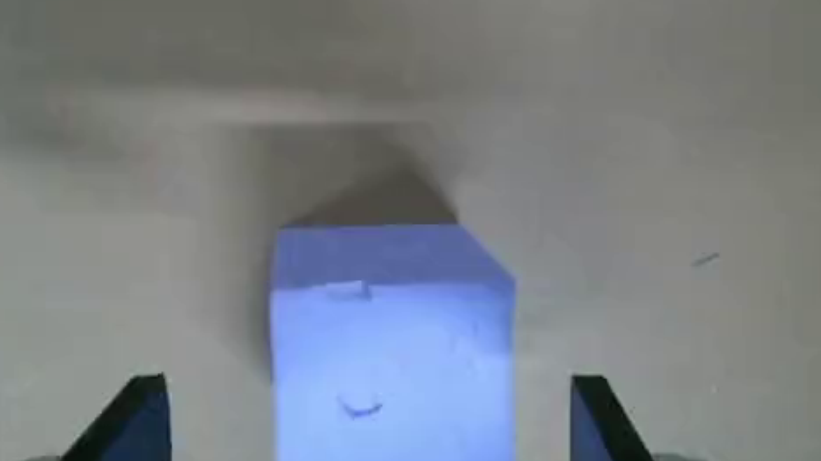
> Distance of the purple block from the gripper fingertips? [cm] Reply in plain English.
approx 0.5 cm
